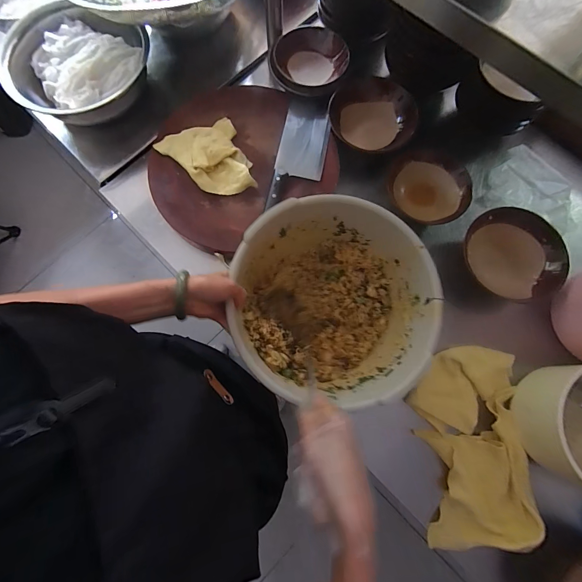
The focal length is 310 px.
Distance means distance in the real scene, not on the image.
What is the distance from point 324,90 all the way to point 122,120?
0.492 metres

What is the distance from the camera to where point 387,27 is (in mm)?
716

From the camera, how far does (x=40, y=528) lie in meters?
0.138

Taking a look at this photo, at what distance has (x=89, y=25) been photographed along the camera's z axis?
0.709 metres

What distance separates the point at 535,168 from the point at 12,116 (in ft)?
7.947

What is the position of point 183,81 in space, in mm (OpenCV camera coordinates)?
(-267, -517, 765)

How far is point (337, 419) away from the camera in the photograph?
1.139 ft

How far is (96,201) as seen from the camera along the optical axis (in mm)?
1776

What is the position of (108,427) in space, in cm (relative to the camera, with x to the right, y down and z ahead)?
(-11.7, 8.7, 19.5)

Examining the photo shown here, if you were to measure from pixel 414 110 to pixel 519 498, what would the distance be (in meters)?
0.712

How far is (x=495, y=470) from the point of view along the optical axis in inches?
20.37

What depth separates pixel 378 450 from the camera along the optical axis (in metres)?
0.585

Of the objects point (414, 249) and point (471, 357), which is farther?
point (471, 357)

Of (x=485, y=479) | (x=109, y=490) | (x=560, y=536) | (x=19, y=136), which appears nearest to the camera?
(x=109, y=490)

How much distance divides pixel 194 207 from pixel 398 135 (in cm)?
45.3

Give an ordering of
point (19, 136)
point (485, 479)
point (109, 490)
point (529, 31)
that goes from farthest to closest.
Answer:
1. point (19, 136)
2. point (485, 479)
3. point (529, 31)
4. point (109, 490)

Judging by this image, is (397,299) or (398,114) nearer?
(397,299)

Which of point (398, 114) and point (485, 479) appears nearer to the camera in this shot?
point (485, 479)

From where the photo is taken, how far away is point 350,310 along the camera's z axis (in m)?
0.586

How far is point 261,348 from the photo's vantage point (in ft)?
1.629

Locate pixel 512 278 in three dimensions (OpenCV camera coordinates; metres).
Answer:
(0.429, -0.024, 0.624)

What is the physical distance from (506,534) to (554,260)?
46.8 cm

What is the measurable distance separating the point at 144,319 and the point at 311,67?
2.271 feet
